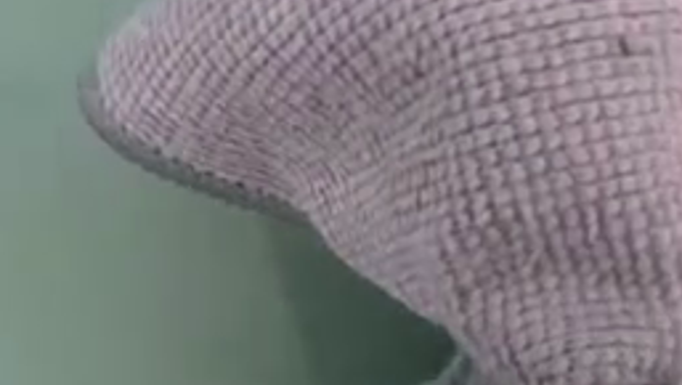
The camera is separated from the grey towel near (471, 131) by 0.09 m.
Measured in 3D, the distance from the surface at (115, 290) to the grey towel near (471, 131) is 0.09 m.
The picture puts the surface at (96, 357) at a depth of 0.16 m.
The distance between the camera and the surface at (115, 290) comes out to 0.16 m.
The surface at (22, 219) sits 0.16 m from the camera.
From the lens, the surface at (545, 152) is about 0.09 m away.
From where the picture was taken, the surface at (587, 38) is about 0.09 m away.
